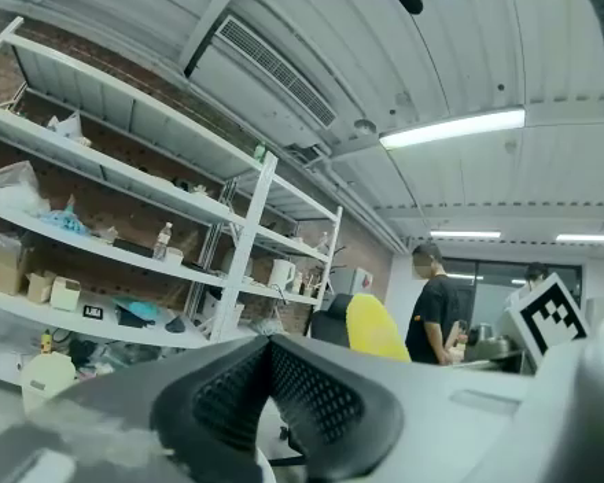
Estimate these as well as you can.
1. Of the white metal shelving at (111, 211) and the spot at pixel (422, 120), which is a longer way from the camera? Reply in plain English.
Of the white metal shelving at (111, 211) and the spot at pixel (422, 120), the more distant from the viewpoint is the spot at pixel (422, 120).
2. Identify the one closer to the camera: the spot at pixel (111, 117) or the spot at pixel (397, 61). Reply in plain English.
Looking at the spot at pixel (111, 117) and the spot at pixel (397, 61), the camera sits closer to the spot at pixel (111, 117).
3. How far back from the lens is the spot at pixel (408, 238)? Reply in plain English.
Relative to the camera, the spot at pixel (408, 238) sits at a depth of 4.76 m.
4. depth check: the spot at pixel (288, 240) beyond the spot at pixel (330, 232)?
No.
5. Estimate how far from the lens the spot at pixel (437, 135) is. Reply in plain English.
From the lens, the spot at pixel (437, 135) is about 1.41 m away.
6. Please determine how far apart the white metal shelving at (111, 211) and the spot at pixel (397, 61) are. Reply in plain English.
The distance from the white metal shelving at (111, 211) to the spot at pixel (397, 61) is 2.41 m.
